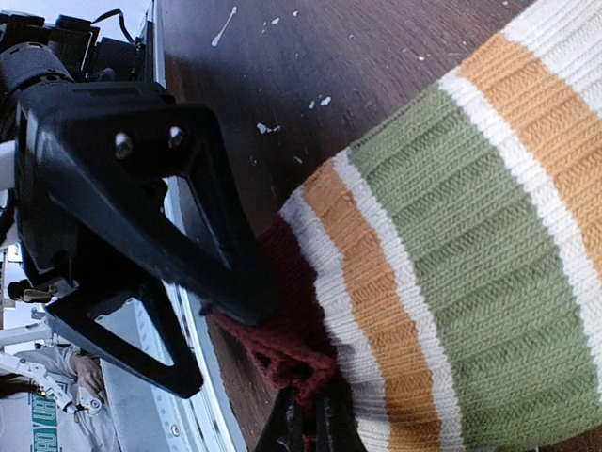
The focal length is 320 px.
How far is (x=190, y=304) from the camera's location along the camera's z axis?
18.0 cm

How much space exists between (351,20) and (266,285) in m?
0.098

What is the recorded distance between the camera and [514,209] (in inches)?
2.41

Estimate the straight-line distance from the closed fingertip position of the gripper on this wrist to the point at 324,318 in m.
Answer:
0.026

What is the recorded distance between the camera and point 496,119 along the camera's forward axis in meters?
0.064

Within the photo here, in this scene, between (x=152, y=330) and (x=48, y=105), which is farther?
(x=152, y=330)

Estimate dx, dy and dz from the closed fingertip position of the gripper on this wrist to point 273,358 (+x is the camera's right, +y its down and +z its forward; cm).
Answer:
(-1.2, -1.3, 0.1)

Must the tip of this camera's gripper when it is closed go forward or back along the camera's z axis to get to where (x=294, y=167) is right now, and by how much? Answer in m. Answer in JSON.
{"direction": "forward", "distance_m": 0.026}

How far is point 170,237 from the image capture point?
0.079 meters

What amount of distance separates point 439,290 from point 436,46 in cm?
6.8

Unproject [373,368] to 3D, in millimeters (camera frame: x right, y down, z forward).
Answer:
(19, 41, 82)

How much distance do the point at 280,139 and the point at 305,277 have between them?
0.186ft

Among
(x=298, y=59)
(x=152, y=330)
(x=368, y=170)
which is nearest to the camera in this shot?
(x=368, y=170)

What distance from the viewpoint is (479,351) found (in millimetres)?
63

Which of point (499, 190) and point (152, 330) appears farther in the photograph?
point (152, 330)

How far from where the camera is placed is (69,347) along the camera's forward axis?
671 millimetres

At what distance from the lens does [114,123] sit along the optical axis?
0.255ft

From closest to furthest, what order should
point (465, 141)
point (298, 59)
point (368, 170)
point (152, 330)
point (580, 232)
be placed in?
point (580, 232), point (465, 141), point (368, 170), point (298, 59), point (152, 330)

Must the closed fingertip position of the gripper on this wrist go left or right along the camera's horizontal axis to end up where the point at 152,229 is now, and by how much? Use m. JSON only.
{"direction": "left", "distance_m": 0.041}

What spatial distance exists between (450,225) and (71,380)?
3.147ft

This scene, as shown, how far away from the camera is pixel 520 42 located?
58 millimetres

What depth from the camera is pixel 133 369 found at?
4.20 inches

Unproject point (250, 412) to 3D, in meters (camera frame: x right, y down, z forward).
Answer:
(-0.026, 0.089, 0.132)

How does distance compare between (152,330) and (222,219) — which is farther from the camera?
(152,330)

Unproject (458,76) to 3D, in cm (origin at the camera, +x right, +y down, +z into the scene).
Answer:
(4.0, -3.9, 7.1)

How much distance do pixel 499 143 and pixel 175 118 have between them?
0.317ft
